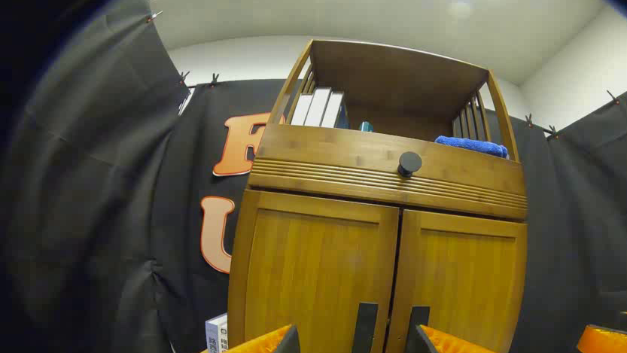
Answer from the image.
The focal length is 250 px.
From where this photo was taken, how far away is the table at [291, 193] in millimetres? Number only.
table not visible
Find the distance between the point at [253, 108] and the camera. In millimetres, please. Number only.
975
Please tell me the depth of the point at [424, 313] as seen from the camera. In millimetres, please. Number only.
288
